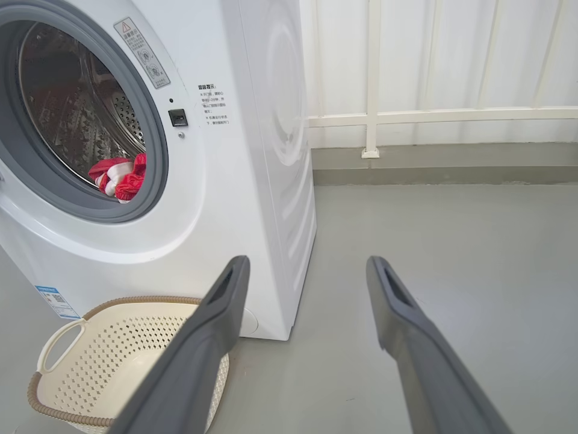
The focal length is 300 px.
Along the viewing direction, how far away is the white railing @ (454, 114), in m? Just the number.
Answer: 1.166
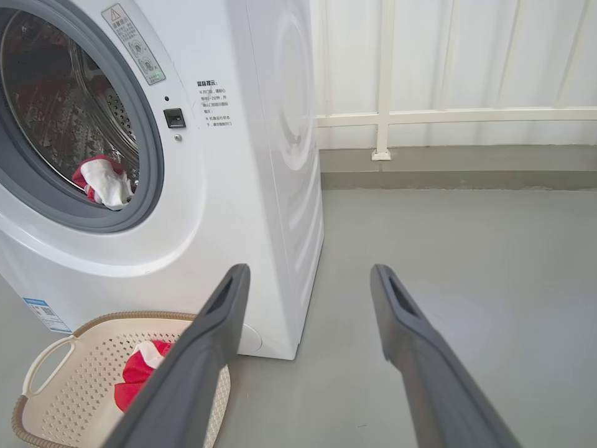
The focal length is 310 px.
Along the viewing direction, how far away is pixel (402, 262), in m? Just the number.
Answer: 0.823
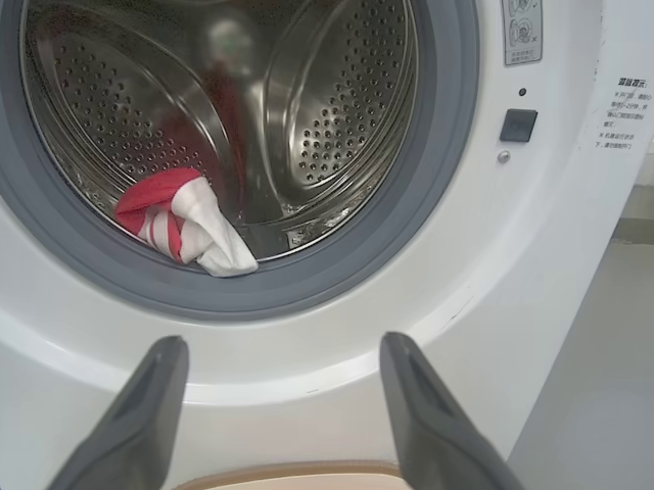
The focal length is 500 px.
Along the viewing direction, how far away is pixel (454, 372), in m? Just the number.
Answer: 0.444
